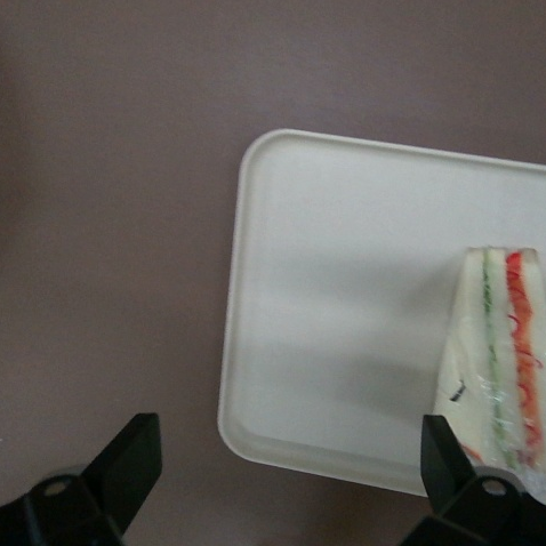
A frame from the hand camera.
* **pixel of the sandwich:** (504, 359)
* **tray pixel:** (326, 296)
